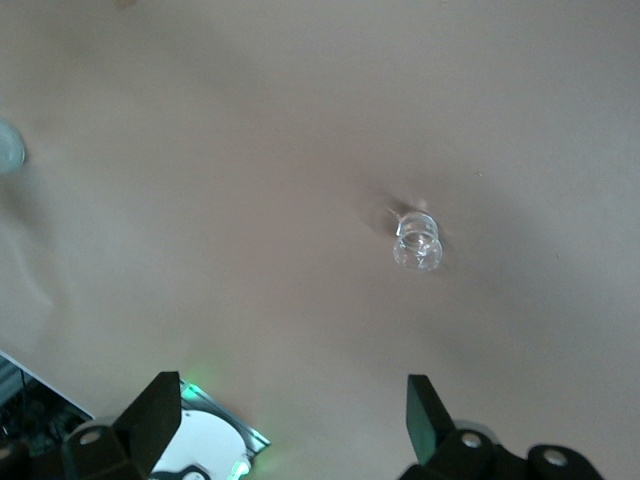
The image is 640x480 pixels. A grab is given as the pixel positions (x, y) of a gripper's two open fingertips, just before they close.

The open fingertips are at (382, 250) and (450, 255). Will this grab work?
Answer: Yes

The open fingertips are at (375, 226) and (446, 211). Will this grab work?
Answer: No

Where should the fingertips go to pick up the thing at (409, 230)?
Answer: [[384, 243], [449, 244]]

